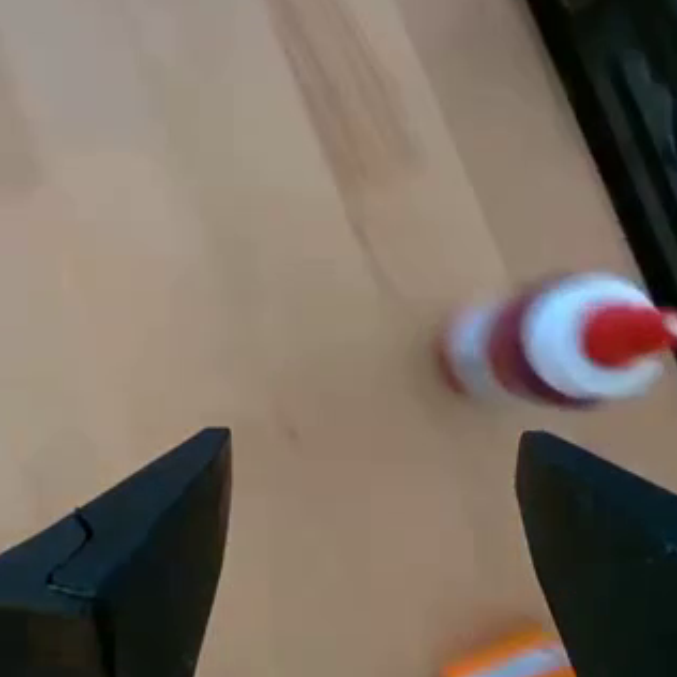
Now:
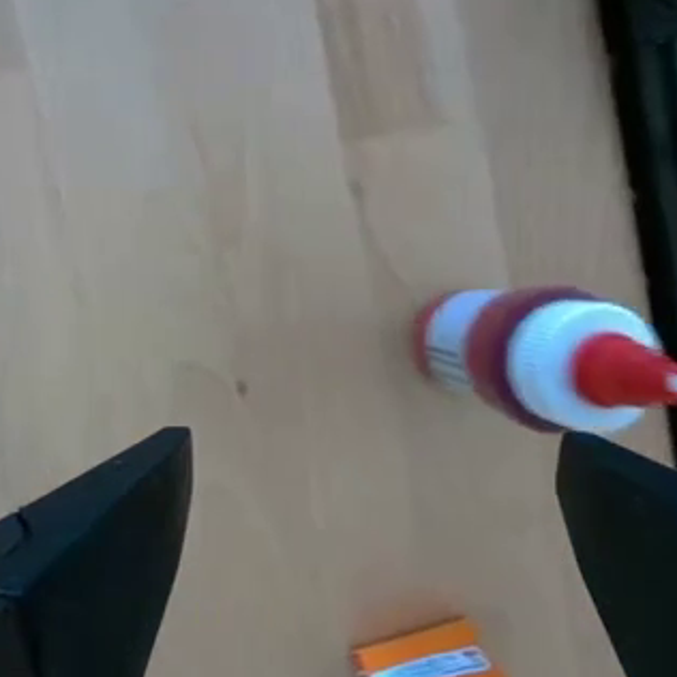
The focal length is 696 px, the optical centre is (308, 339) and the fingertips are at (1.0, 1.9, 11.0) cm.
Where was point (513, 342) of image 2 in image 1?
[527, 331]
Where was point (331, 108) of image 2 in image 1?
[326, 170]
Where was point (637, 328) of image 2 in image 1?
[633, 293]
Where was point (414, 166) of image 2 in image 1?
[410, 207]
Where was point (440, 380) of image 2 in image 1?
[467, 389]
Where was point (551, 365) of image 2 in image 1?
[564, 342]
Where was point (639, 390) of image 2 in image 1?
[644, 345]
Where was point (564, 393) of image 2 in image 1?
[580, 364]
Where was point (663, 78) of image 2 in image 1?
[618, 94]
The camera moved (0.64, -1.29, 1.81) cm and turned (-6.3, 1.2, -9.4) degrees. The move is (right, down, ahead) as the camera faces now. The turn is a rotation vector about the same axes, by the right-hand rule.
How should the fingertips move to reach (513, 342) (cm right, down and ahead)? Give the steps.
Same point in image 1: (527, 331)
Lens distortion: small
Without the rotation = (527, 331) rotated by (6.3, -1.2, 9.4) degrees = (517, 289)
Disparity in y = 289 - 342 = -53 px
Pixels from centre = 289 - 339 = -50 px
Depth = (focal length · move down - pixels from centre · move ahead) / disparity = (696 · (-1.29) - (-50) · 1.81) / (-53) = (-897.84 - (-90.5)) / (-53) = -807.34 / (-53) = 15.2 cm
Right of the camera = (x - centre x) · depth / focal length = (513 - 308) · 15.2 / 696 = 4.5 cm
Down from the camera = (y - centre y) · depth / focal length = (342 - 339) · 15.2 / 696 = 0.1 cm
Offset = (right, down, depth) - fingertips = (4.5, 0.1, 15.2) - (1.0, 1.9, 11.0) = (3.5, -1.8, 4.2) cm
Between the fingers? no
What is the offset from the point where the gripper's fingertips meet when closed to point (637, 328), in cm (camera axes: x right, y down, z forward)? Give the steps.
Same point in image 1: (633, 293)
Lens distortion: small
Without the rotation = (633, 293) rotated by (6.3, -1.2, 9.4) degrees = (628, 269)
Disparity in y = 269 - 328 = -59 px
Pixels from centre = 269 - 339 = -70 px
Depth = (focal length · move down - pixels from centre · move ahead) / disparity = (696 · (-1.29) - (-70) · 1.81) / (-59) = (-897.84 - (-126.7)) / (-59) = -771.14 / (-59) = 13.1 cm
Right of the camera = (x - centre x) · depth / focal length = (637 - 308) · 13.1 / 696 = 6.2 cm
Down from the camera = (y - centre y) · depth / focal length = (328 - 339) · 13.1 / 696 = -0.2 cm
Offset = (right, down, depth) - fingertips = (6.2, -0.2, 13.1) - (1.0, 1.9, 11.0) = (5.2, -2.1, 2.1) cm
Between the fingers? no
